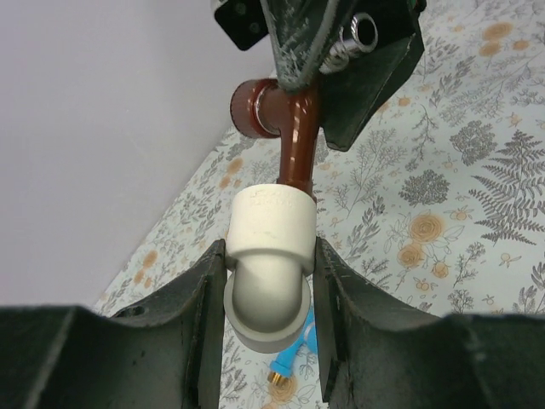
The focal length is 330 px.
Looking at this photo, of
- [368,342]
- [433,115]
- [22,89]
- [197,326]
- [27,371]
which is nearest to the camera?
[27,371]

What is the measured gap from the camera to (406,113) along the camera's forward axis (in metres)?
0.53

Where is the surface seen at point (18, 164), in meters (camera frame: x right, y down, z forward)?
(-0.438, -0.068, 0.557)

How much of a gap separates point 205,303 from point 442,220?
38.9cm

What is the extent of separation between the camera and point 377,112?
22.24 inches

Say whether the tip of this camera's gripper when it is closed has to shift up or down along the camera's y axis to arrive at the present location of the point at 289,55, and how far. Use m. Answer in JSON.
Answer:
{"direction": "up", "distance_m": 0.083}

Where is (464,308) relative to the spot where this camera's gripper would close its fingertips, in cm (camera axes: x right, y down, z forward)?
(19.8, 8.9, 19.7)

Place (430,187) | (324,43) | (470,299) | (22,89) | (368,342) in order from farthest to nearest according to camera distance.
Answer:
(22,89)
(430,187)
(470,299)
(324,43)
(368,342)

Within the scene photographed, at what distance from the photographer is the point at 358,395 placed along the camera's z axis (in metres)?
0.07

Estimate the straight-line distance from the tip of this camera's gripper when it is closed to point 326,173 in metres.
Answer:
0.42

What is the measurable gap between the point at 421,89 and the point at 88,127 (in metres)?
0.59

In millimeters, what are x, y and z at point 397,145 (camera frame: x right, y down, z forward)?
(182, -92, 507)

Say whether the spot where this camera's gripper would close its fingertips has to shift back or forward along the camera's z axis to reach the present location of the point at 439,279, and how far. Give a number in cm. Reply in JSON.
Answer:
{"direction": "forward", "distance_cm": 22.6}

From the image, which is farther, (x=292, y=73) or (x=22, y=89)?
(x=22, y=89)

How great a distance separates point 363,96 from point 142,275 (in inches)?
24.48

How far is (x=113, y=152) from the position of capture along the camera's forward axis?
653 millimetres

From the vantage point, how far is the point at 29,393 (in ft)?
0.10

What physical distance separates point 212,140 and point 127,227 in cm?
27.3

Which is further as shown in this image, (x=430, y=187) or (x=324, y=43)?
(x=430, y=187)

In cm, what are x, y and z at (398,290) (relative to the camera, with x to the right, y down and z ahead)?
(14.3, 10.0, 39.3)

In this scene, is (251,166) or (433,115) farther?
(251,166)

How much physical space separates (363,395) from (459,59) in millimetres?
605

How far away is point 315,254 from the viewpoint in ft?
0.43

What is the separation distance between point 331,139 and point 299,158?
0.03m

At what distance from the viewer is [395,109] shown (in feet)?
1.79

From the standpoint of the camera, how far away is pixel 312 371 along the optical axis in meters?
0.40

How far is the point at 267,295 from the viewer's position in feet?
0.38
